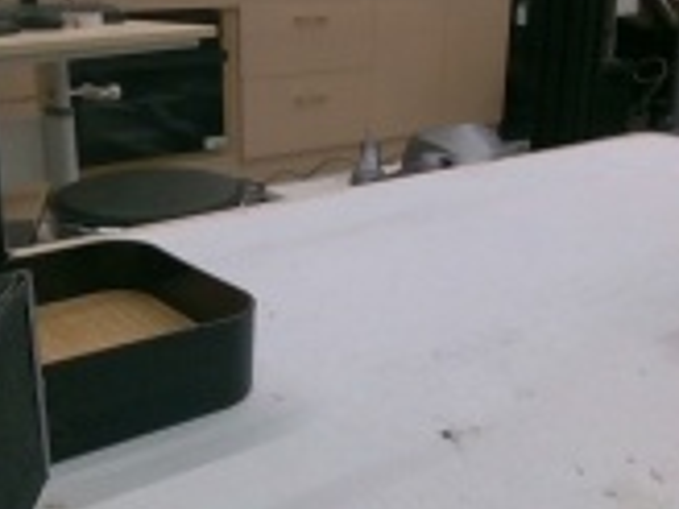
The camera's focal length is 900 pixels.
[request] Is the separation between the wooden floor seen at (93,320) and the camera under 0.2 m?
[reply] no
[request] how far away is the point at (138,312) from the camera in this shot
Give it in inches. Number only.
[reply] 13.2
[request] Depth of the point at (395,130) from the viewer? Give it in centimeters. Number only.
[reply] 358.1
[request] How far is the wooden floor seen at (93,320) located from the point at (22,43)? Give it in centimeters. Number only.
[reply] 129.0
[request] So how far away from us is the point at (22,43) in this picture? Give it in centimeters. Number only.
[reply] 148.5
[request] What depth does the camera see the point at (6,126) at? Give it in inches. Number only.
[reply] 77.9
